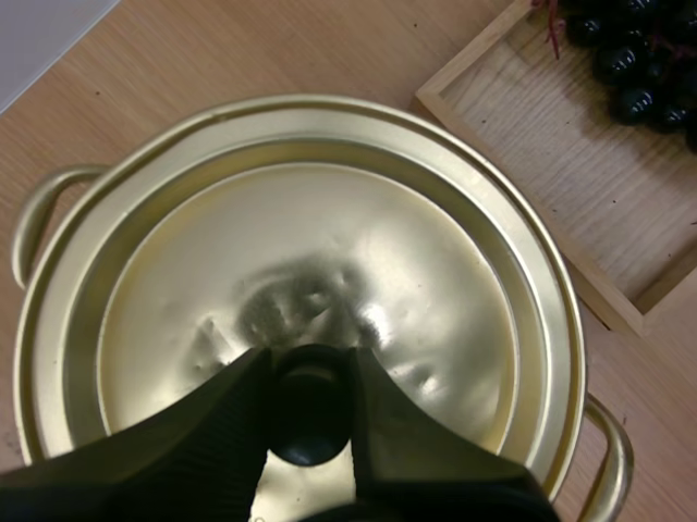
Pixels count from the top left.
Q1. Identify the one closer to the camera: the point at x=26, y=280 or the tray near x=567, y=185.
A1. the point at x=26, y=280

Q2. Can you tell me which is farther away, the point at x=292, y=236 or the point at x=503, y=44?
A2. the point at x=503, y=44

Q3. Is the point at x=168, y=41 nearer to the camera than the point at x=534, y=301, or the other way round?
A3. the point at x=534, y=301

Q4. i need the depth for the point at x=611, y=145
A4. 21.5 cm

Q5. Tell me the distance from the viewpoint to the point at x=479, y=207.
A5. 14.2 cm

